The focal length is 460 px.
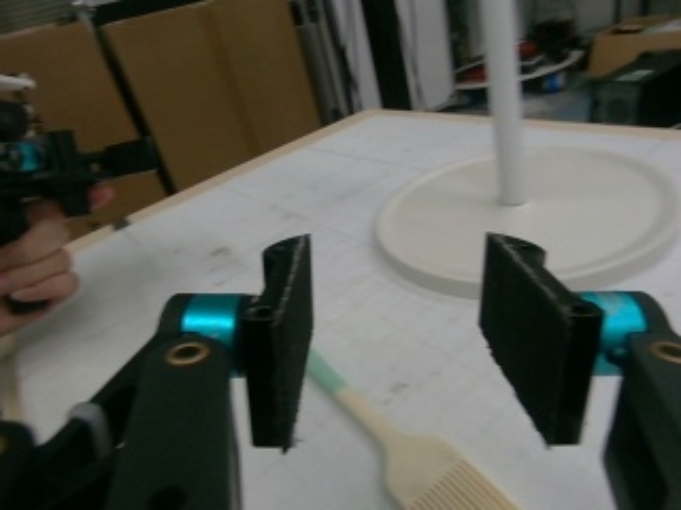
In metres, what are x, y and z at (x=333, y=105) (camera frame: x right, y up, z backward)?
(-0.036, 0.765, -2.355)

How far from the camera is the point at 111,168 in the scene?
0.341 meters

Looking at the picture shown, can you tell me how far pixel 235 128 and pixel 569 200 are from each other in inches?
76.20

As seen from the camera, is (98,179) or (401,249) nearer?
(401,249)

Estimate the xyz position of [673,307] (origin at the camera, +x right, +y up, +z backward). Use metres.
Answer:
(0.168, -0.026, -0.228)

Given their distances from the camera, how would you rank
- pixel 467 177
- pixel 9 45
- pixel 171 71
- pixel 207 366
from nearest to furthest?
1. pixel 207 366
2. pixel 467 177
3. pixel 9 45
4. pixel 171 71

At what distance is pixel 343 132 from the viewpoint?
2.126ft

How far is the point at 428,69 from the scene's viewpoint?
2594mm

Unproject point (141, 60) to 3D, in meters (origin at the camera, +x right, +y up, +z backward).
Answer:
(-0.774, 0.759, -1.808)

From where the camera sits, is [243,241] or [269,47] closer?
[243,241]

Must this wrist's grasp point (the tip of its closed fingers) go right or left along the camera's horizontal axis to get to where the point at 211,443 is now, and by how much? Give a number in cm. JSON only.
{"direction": "left", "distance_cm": 2.6}

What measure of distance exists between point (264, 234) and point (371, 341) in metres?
0.192

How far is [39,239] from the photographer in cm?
32.1

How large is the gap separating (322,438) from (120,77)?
1984 millimetres

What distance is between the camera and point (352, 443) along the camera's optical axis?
209 mm

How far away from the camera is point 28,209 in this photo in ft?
1.090

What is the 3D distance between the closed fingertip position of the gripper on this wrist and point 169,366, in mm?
59

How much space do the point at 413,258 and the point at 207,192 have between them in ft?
1.155

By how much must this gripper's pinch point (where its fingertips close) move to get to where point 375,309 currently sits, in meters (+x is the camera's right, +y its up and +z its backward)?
(0.010, -0.028, -0.176)

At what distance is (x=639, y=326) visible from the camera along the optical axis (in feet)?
0.239

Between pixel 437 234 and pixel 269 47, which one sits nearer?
pixel 437 234

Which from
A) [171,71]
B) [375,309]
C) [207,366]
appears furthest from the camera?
[171,71]

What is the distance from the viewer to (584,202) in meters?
0.311

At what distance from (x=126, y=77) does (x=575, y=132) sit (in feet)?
5.947

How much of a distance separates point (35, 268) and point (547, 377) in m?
0.347

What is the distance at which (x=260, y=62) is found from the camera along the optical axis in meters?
2.048

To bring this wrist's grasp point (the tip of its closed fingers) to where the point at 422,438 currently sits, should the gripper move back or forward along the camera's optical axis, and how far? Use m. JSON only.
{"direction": "forward", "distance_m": 0.081}
